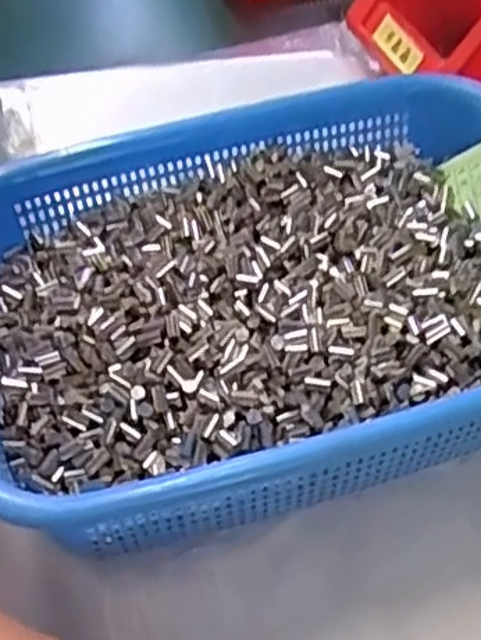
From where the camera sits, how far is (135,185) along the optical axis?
0.425 m

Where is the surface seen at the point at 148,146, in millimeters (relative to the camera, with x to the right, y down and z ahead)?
(-46, -85, 420)

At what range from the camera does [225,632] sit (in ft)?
1.007

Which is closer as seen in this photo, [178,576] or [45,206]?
[178,576]

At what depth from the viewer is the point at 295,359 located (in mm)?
337

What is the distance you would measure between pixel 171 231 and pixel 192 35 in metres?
0.652

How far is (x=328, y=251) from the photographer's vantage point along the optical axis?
0.382 m

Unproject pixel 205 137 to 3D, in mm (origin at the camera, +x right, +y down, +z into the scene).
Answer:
(-17, -91, 427)

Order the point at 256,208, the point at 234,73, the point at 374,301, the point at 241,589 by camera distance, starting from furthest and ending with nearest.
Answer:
the point at 234,73
the point at 256,208
the point at 374,301
the point at 241,589

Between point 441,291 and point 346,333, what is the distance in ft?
0.154

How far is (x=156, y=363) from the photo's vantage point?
1.120 ft

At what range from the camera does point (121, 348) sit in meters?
0.350

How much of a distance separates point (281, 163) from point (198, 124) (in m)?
0.047

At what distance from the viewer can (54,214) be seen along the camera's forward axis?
0.419 m

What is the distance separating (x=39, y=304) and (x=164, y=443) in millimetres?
94

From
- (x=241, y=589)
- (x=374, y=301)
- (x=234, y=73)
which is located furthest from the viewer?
(x=234, y=73)

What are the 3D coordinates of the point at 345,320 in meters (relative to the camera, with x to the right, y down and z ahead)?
(0.045, 0.001, 0.351)

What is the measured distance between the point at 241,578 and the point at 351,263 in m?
0.148

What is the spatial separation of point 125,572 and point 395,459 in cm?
11.8

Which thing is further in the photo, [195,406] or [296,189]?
[296,189]

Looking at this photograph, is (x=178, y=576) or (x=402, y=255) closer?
(x=178, y=576)

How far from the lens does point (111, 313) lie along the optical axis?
36.3 centimetres

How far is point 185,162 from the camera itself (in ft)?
1.389
